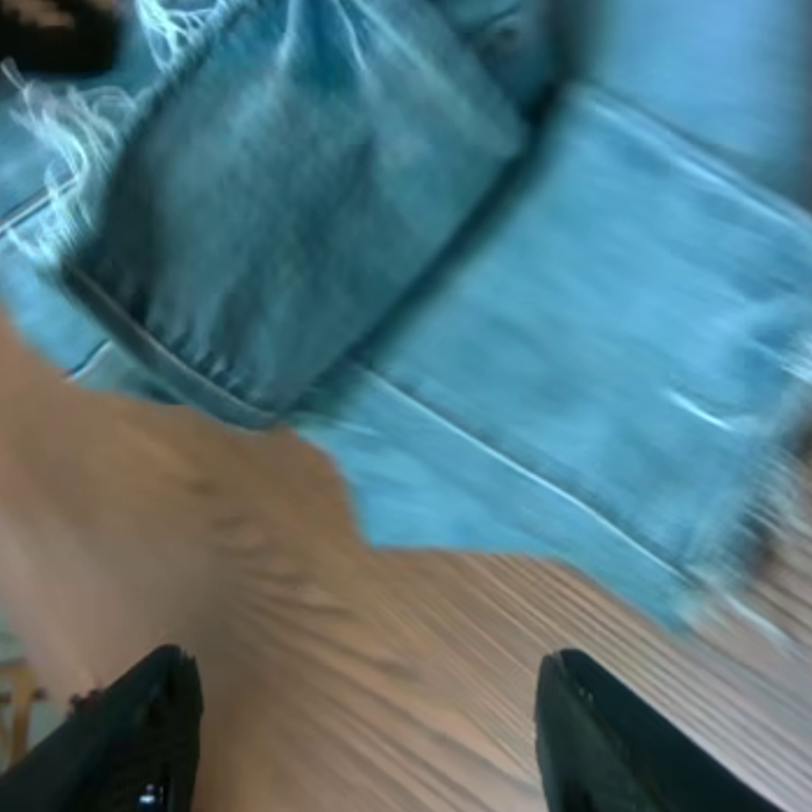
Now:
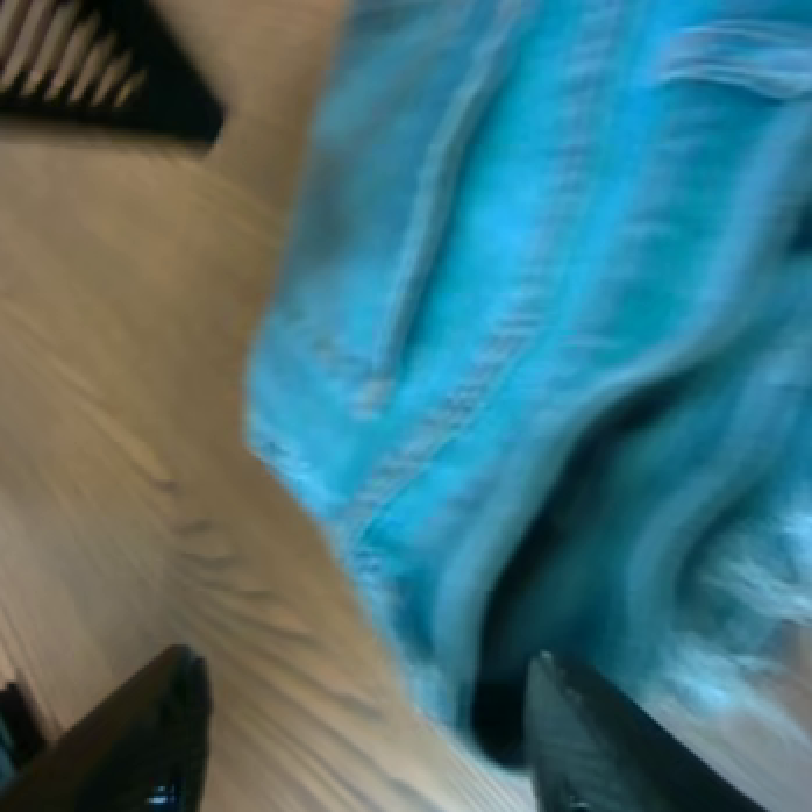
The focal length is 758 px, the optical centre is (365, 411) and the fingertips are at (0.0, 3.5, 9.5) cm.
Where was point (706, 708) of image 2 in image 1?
[692, 618]
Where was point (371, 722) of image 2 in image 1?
[407, 682]
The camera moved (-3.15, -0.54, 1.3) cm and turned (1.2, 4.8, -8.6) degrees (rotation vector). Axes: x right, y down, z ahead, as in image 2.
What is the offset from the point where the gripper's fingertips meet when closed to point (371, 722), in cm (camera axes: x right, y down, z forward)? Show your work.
Same point in image 1: (407, 682)
Lens distortion: small
Without the rotation = (407, 682) rotated by (-1.2, -4.8, 8.6) degrees = (301, 699)
Shift in x = 301 − 371 = -70 px
Pixels from centre = 301 − 365 = -64 px
Depth = (focal length × move right − pixels from centre × move ahead) ÷ shift = (758 × (-3.15) − (-64) × 1.3) ÷ (-70) = (-2387.7 − (-83.2)) ÷ (-70) = -2304.5 ÷ (-70) = 32.9 cm
Right of the camera = (x − centre x) × depth ÷ focal length = (371 − 365) × 32.9 ÷ 758 = 0.3 cm
Down from the camera = (y − centre y) × depth ÷ focal length = (722 − 411) × 32.9 ÷ 758 = 13.5 cm
Offset = (right, down, depth) − fingertips = (0.3, 13.5, 32.9) − (0.0, 3.5, 9.5) = (0.3, 10.0, 23.4) cm
Is that point where the fingertips would close? no
